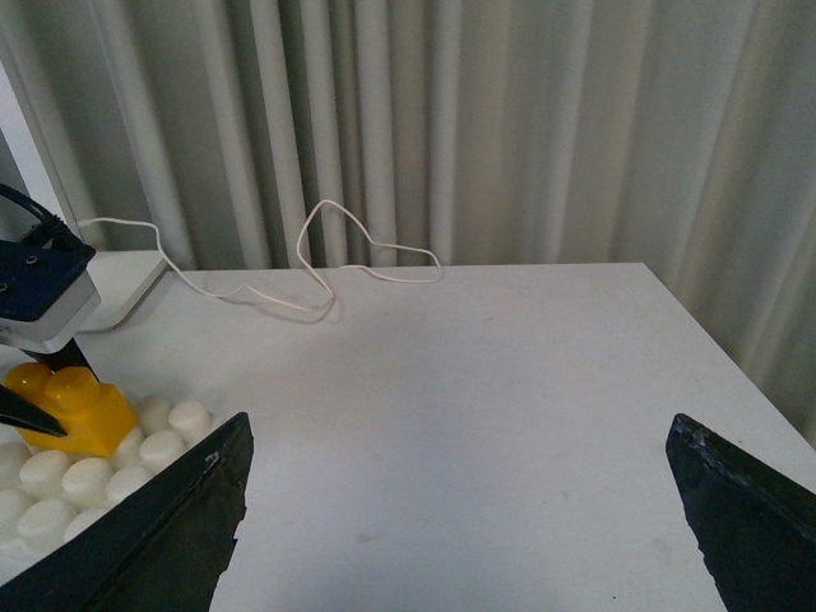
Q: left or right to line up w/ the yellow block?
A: Left
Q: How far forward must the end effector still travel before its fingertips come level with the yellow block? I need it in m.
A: 0.158 m
